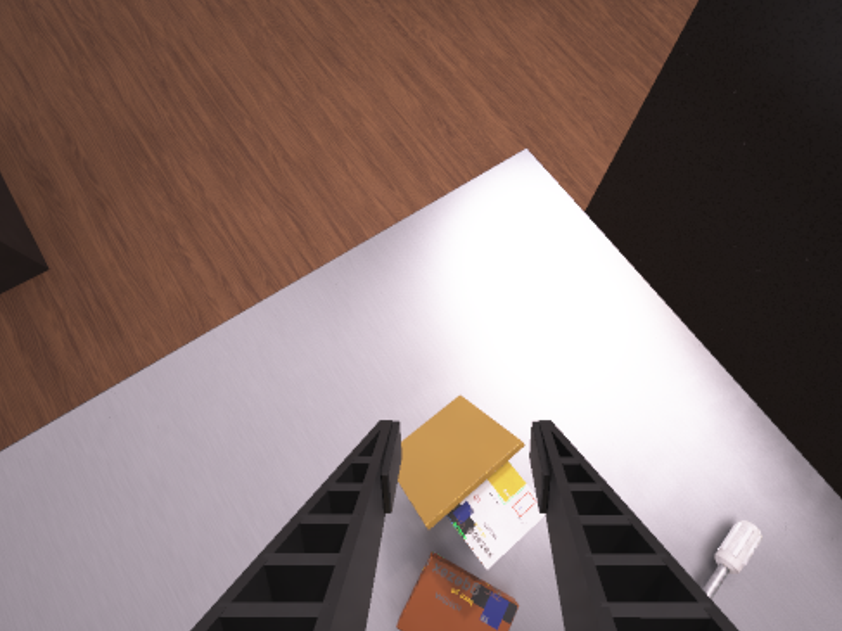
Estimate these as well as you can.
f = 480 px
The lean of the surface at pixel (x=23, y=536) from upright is 90 deg.
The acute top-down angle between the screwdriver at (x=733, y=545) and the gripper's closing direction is 47 deg.
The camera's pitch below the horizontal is 70 deg.
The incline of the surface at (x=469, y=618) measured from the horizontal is 0 deg.
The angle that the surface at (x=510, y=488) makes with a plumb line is 90 deg.
